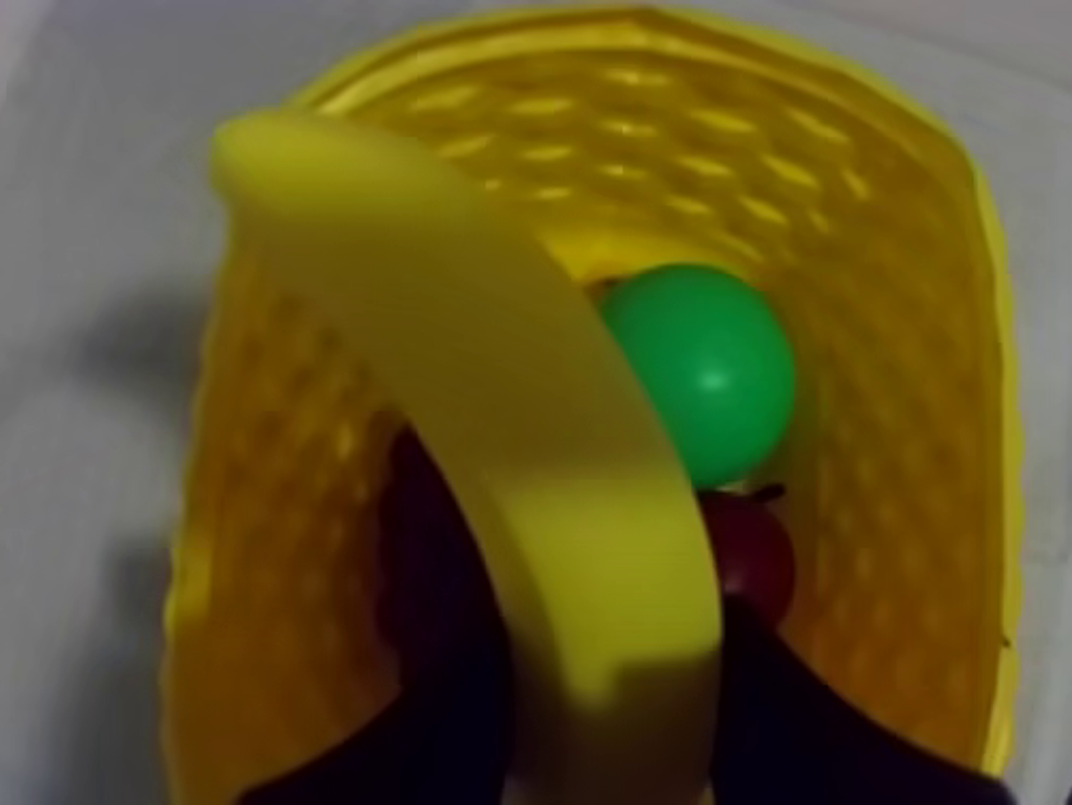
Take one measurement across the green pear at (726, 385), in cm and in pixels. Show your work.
True size ~ 7.0 cm
Endpoints: (662, 266), (765, 456)
Size in pixels = sqrt((765 - 662)**2 + (456 - 266)**2) = 216 px
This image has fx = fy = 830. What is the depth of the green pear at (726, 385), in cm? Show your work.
Depth = focal length * true size / size in pixels = 830 * 7.0 / 216 = 26.9 cm
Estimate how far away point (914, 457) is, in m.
0.23
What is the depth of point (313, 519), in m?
0.22
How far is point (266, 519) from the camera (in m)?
0.20
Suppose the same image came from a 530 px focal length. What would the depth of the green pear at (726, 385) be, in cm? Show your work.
Depth = focal length * true size / size in pixels = 530 * 7.0 / 216 = 17.2 cm
